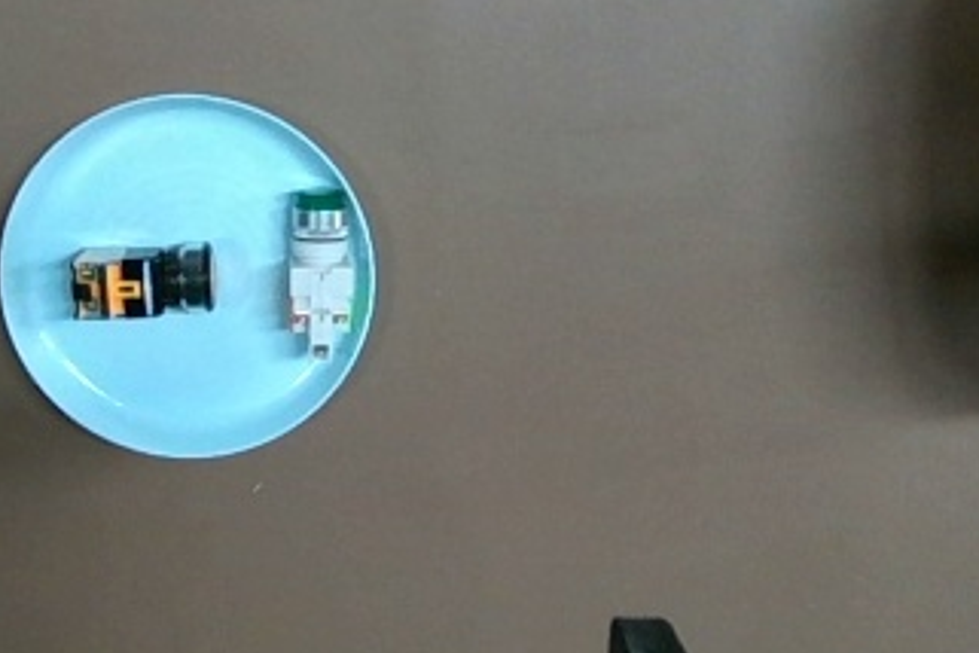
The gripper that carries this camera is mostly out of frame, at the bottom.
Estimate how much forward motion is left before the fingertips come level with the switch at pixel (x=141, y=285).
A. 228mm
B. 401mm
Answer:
B.
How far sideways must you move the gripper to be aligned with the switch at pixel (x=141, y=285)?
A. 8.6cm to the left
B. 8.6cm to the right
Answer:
A.
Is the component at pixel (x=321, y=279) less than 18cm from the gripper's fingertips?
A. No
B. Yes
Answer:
A.
